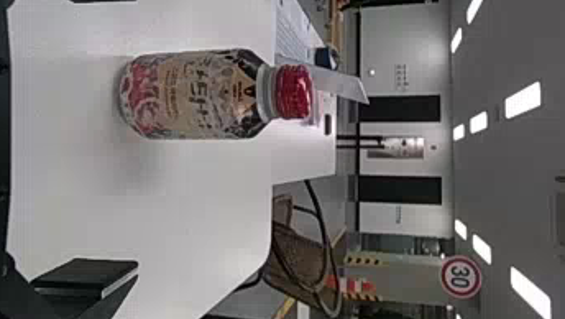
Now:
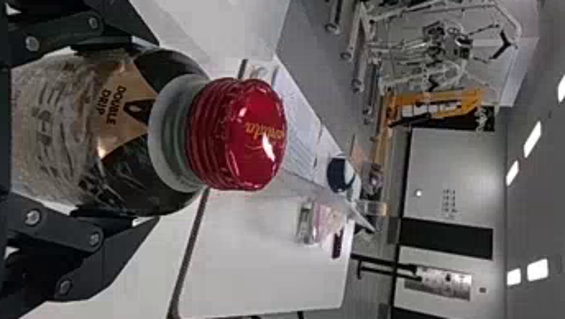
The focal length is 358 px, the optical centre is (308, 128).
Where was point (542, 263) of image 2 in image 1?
[482, 116]
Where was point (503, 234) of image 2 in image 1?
[449, 97]
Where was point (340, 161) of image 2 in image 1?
[324, 51]
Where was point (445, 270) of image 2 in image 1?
[401, 136]
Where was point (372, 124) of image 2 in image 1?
[324, 10]
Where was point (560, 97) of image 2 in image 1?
out of view
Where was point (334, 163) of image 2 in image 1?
[319, 53]
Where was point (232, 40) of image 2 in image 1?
out of view
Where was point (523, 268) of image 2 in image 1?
[466, 123]
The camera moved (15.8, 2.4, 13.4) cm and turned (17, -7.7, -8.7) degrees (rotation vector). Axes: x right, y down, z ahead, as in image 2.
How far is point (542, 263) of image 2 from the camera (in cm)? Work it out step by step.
Same point in image 1: (482, 116)
Lens distortion: small
Corrected for the turn = (482, 116) rotated by (-17, 7.7, 8.7) degrees = (548, 262)
Parallax in x = 548 - 542 = 6 px, too small to triangulate
Depth ~ 538.7 cm
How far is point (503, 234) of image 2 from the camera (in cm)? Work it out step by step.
Same point in image 1: (449, 97)
Lens distortion: small
Corrected for the turn = (449, 97) rotated by (-17, 7.7, 8.7) degrees = (508, 234)
Parallax in x = 508 - 503 = 5 px, too small to triangulate
Depth ~ 773.6 cm
